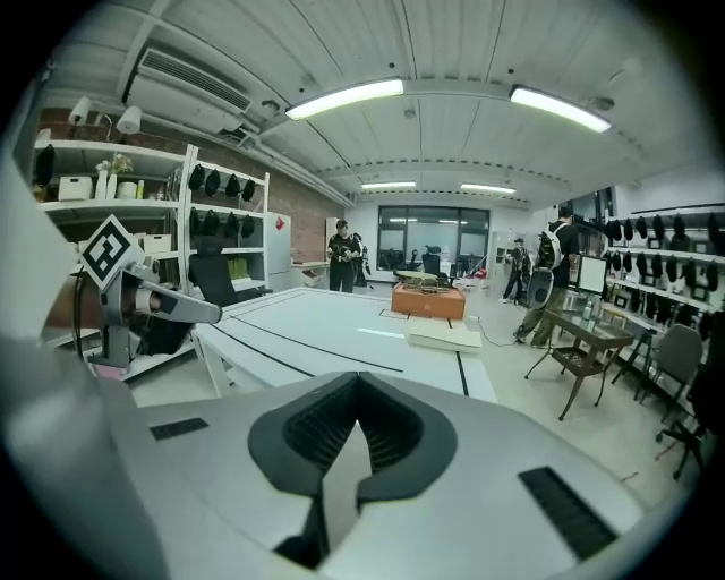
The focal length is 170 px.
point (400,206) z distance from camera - 482 cm.
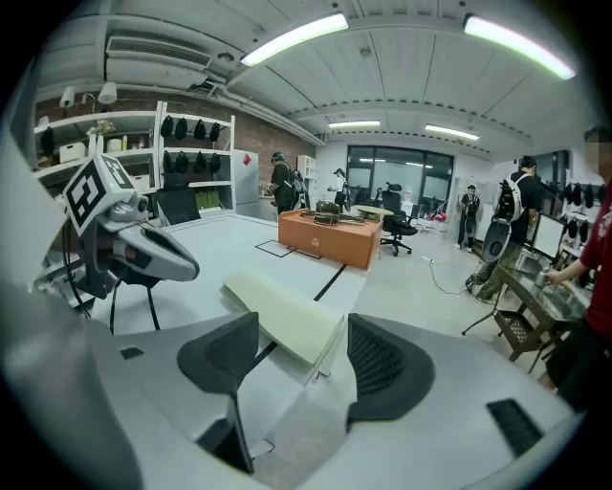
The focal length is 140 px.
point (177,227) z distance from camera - 52 cm.
